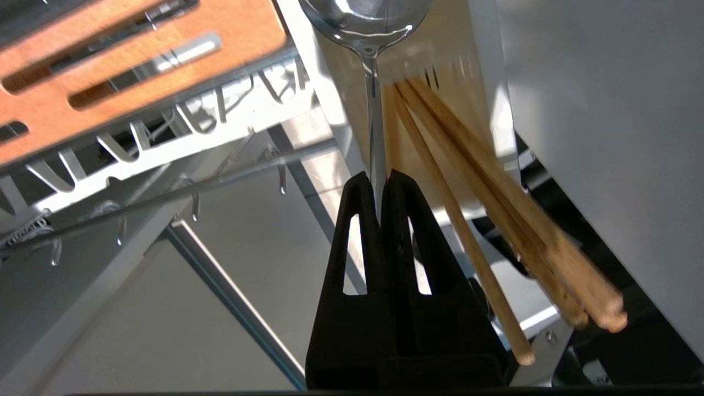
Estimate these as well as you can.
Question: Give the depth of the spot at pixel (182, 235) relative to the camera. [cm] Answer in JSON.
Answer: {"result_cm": 46.3}

